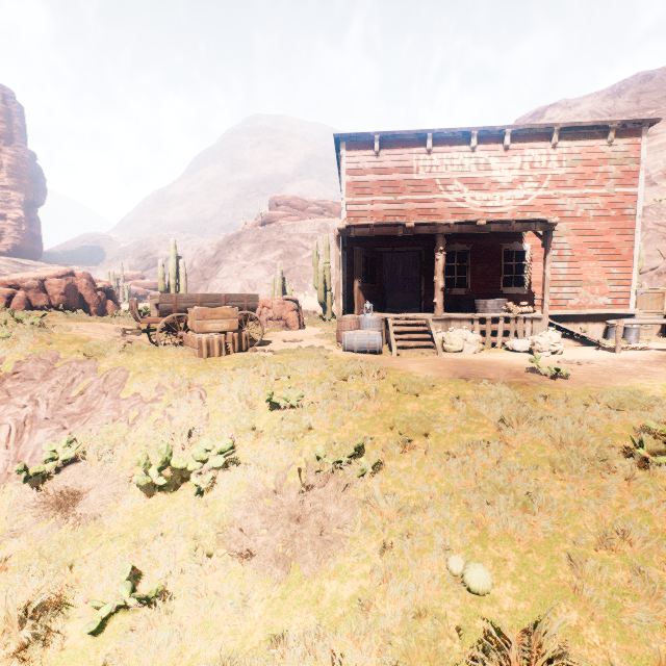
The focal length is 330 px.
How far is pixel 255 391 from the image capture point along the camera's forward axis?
6238 millimetres

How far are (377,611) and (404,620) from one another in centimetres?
26

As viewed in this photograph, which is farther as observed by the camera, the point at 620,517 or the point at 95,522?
the point at 95,522

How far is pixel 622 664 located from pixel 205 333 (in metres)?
8.36

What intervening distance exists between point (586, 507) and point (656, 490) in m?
0.74

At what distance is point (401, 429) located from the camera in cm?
507

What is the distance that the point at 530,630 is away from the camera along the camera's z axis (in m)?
2.40

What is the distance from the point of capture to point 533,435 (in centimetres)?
446

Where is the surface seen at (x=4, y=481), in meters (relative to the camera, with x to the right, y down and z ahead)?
(-4.93, 2.23, 5.00)

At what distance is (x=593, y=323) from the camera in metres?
11.8

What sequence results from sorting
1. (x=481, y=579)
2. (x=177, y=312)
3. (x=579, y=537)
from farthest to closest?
(x=177, y=312), (x=579, y=537), (x=481, y=579)

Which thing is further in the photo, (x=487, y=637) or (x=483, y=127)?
(x=483, y=127)

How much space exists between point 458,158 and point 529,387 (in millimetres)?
8850

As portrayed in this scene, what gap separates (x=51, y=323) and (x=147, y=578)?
8961 mm

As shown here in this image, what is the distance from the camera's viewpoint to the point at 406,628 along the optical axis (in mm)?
2562

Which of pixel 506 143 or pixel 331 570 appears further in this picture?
pixel 506 143

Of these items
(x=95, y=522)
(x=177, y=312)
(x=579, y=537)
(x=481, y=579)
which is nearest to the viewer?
(x=481, y=579)

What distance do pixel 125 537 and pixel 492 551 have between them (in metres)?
3.97

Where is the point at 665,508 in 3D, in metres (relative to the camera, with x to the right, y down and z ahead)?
(3.25, 1.72, 3.26)

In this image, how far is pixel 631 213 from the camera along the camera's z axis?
36.9 ft

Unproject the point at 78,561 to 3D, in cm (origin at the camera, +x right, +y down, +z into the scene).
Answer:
(-278, 250, 364)

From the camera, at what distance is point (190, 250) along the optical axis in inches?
2591

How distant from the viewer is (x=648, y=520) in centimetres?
317
